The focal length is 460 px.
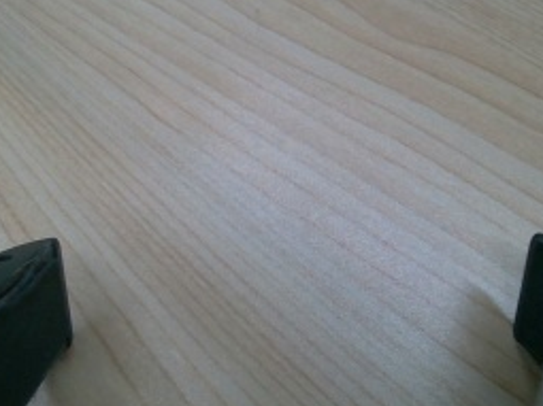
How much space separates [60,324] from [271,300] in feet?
0.139

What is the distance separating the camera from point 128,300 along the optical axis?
98 millimetres

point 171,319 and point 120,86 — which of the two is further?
point 120,86

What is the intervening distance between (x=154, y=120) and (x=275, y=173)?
0.117ft

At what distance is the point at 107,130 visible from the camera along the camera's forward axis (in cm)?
12.0

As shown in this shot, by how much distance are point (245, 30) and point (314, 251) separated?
0.238ft

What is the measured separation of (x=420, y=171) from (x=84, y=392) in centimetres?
9.2

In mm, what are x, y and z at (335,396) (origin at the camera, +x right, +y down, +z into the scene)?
(13, 38, 91)

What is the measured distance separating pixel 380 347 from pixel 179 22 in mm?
107

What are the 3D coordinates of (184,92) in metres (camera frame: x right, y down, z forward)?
(-0.024, -0.030, 0.127)

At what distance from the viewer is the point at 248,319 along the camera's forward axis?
0.320 feet

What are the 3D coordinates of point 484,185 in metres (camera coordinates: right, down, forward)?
(0.052, -0.004, 0.116)

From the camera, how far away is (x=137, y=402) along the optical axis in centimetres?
8.8

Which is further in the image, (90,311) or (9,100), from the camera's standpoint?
(9,100)

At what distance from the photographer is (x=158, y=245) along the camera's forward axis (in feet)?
0.344

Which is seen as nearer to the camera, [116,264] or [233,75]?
[116,264]

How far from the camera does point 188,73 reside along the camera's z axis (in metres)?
0.130

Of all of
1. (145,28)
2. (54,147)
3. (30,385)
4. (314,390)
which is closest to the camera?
(30,385)

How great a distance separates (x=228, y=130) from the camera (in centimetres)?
12.1

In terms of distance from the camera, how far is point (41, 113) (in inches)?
4.78

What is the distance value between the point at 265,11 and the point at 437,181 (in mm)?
73

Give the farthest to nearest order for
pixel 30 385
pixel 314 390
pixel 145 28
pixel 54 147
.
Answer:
pixel 145 28 → pixel 54 147 → pixel 314 390 → pixel 30 385

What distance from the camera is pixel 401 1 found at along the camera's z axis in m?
0.147
